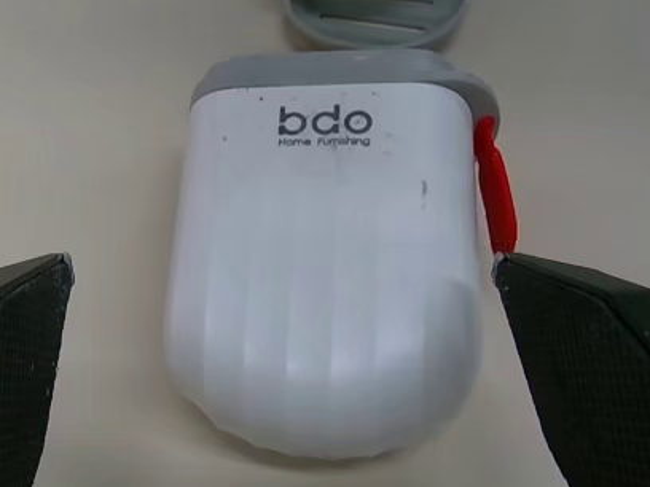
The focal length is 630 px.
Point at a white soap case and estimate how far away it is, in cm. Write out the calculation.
Position in the image: (322, 328)
Edge pixels: (175, 239), (479, 262)
Span in pixels = √((479 - 175)² + (262 - 239)²) = 305 px
Actual span ≈ 5.9 cm
Distance = focal length · actual span / span in pixels = 630 · 5.9 / 305 = 12.2 cm
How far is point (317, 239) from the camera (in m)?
0.119
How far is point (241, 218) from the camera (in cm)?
12.4
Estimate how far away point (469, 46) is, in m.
0.182
